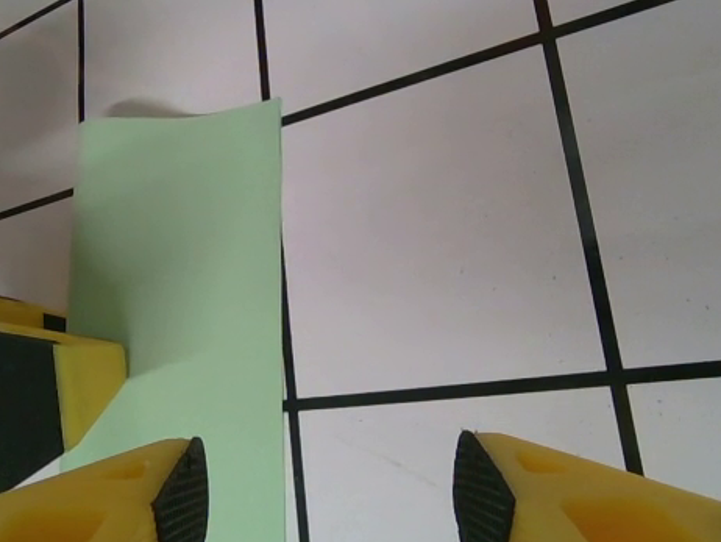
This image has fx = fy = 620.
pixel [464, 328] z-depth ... 7 in
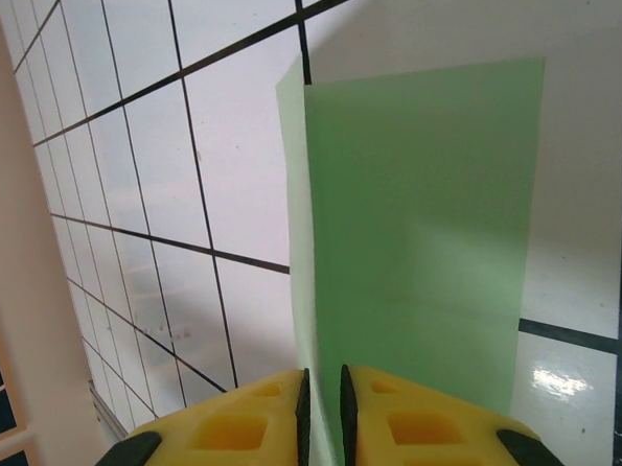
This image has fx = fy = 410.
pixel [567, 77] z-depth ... 4 in
